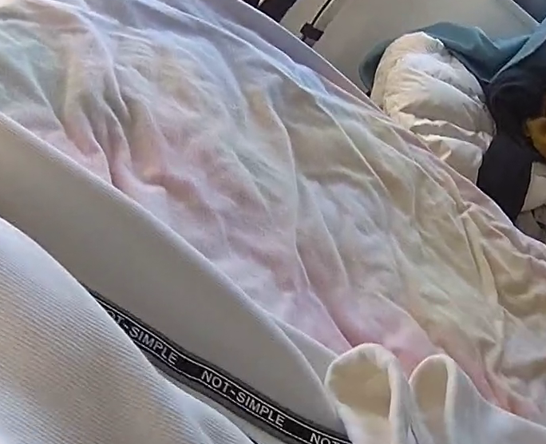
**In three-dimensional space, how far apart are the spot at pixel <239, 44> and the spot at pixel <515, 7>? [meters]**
In the real scene, the spot at pixel <239, 44> and the spot at pixel <515, 7> are separated by 1.319 metres, point to point.

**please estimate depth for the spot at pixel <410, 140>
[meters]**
From where the picture was taken, the spot at pixel <410, 140> is about 0.673 metres away.

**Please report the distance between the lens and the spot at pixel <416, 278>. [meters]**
The z-distance from the camera to the spot at pixel <416, 278> is 0.485 metres.

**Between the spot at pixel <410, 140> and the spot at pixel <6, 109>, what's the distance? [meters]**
Measured in 3D, the distance from the spot at pixel <410, 140> to the spot at pixel <6, 109> is 0.467 metres.

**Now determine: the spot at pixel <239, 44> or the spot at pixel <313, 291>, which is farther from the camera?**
Checking the spot at pixel <239, 44> against the spot at pixel <313, 291>, the farther from the camera turns out to be the spot at pixel <239, 44>.

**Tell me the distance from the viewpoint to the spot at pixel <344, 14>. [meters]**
Looking through the camera, the spot at pixel <344, 14> is about 1.619 metres away.

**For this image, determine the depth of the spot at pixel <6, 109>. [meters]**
The range from the camera to the spot at pixel <6, 109> is 0.329 metres.

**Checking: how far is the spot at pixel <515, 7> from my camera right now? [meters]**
The camera is separated from the spot at pixel <515, 7> by 1.564 metres.

